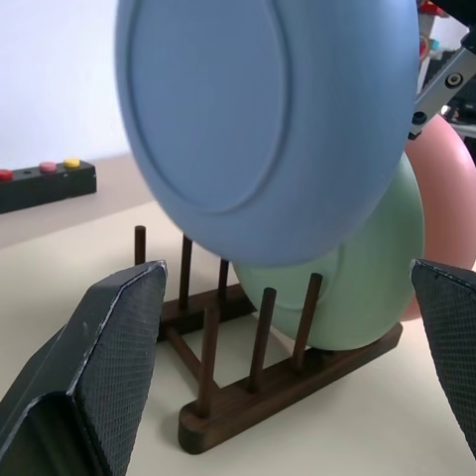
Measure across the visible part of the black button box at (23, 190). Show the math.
Real span: about 5.3 cm
Endpoints: (19, 168), (27, 207)
Span in the image = sqrt((27 - 19)^2 + (207 - 168)^2) = 40 px
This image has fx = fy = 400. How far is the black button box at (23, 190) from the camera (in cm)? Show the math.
Depth = focal length * real span / span in the image = 400 * 5.3 / 40 = 53.0 cm
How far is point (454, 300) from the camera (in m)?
0.082
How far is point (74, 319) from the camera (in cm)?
7.0
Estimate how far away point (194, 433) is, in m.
0.230
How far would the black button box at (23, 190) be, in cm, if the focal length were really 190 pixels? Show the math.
Depth = focal length * real span / span in the image = 190 * 5.3 / 40 = 25.2 cm
